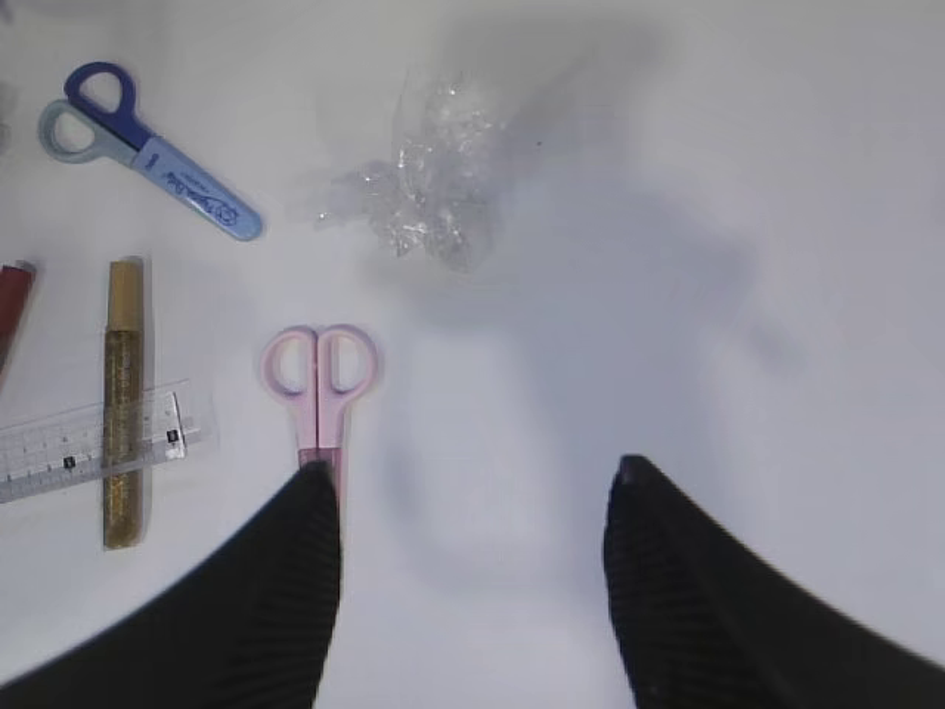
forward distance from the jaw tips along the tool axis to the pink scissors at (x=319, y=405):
19 centimetres
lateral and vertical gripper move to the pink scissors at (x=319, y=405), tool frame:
6 centimetres left / 9 centimetres down
